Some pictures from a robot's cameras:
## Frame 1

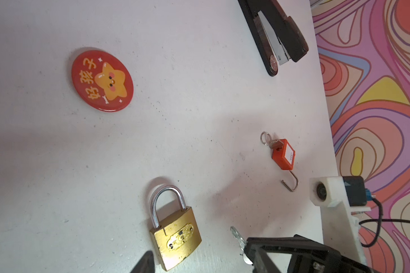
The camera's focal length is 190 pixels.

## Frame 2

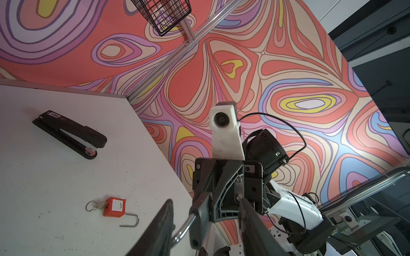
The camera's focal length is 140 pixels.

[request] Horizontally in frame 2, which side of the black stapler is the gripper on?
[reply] right
